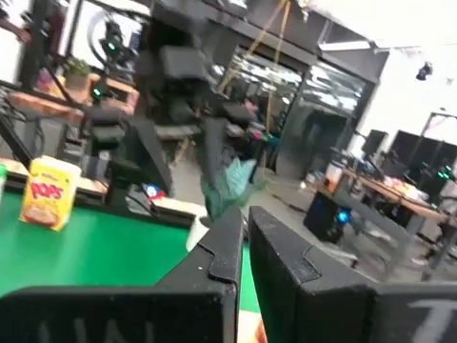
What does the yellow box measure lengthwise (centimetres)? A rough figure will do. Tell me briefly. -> It comes to about 13 cm.
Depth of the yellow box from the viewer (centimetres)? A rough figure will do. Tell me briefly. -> Approximately 57 cm.
